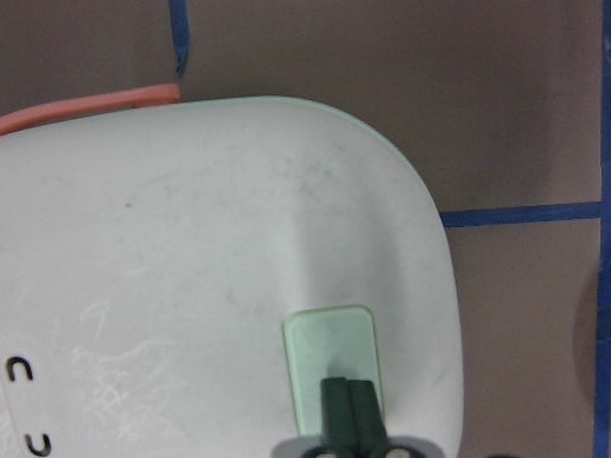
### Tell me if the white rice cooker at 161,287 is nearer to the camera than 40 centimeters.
yep

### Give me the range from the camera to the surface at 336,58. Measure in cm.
Approximately 31.5 centimeters.

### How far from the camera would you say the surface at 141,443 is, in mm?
Roughly 168 millimeters from the viewpoint.

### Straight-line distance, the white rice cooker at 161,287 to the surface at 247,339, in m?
I get 0.029 meters.

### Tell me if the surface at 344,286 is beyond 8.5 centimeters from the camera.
yep

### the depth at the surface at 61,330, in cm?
Around 16.1 centimeters.

